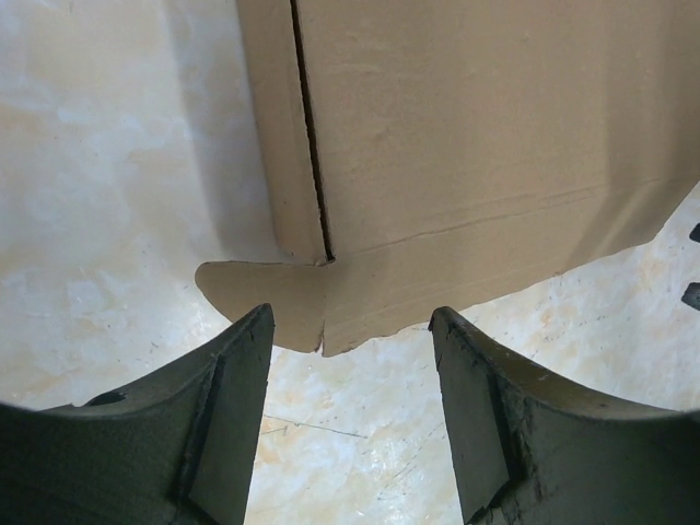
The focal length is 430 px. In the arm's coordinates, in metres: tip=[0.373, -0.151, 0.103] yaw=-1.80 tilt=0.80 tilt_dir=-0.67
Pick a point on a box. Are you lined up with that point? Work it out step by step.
Box: at (463, 150)
Going straight down, the gripper lands at: (331, 300)
Offset right in the image ~ 0.058 m
Offset up in the image ~ 0.061 m
Image right, in the arm's axes = (cos(yaw), sin(yaw)) = (cos(-1.80), sin(-1.80)) = (-0.227, -0.974)
Image up, in the arm's axes = (-sin(yaw), cos(yaw)) = (0.974, -0.227)
Move = offset right * image right + offset up * image up = 0.058 * (-0.227, -0.974) + 0.061 * (0.974, -0.227) = (0.046, -0.070) m
Target = tip + move = (0.373, -0.151) + (0.046, -0.070) = (0.419, -0.221) m
Distance to move = sqrt(0.046**2 + (-0.070)**2) = 0.084 m
Lined up (within 0.02 m)? 0.084 >= 0.02, so no
